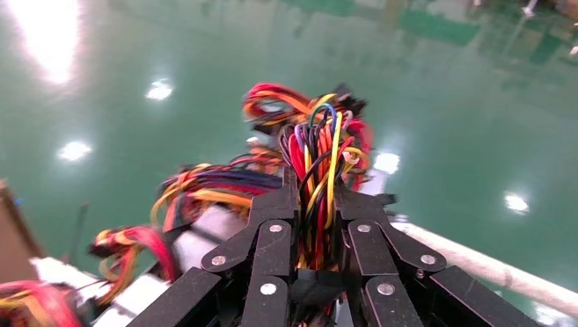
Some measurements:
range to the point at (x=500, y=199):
2102 mm
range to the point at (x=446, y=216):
1907 mm
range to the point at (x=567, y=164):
2524 mm
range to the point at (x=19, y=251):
379 mm
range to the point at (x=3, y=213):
353 mm
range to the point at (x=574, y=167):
2517 mm
